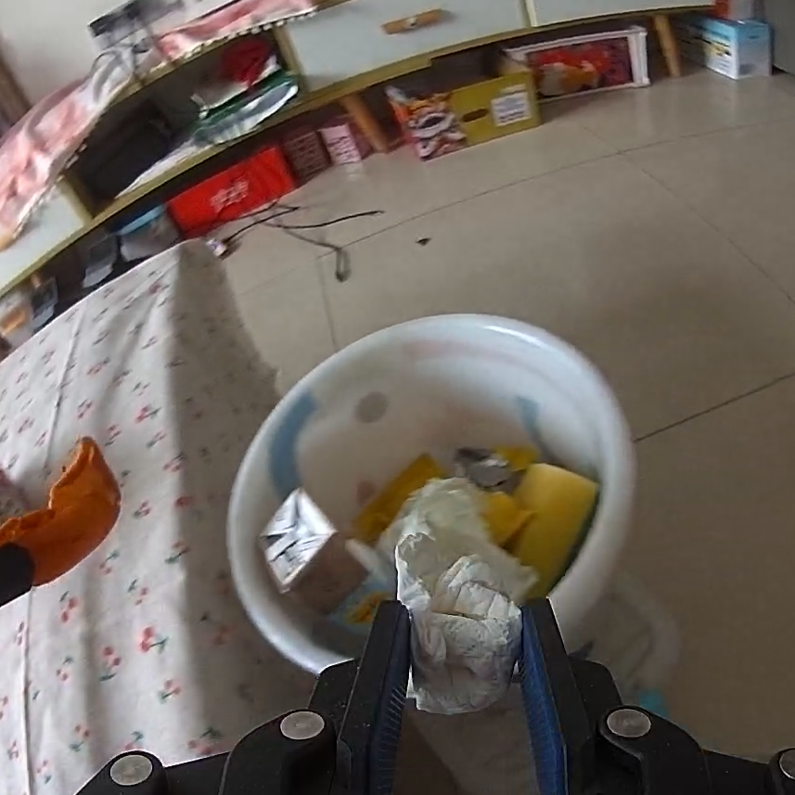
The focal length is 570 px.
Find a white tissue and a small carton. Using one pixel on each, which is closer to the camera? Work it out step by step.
White tissue: at (463, 587), depth ≈ 11.7 cm
Small carton: at (314, 566), depth ≈ 23.2 cm
Depths: 11.7 < 23.2
Closer: white tissue
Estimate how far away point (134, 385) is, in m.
0.328
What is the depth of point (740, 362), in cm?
60.9
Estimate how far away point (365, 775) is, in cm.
6.8
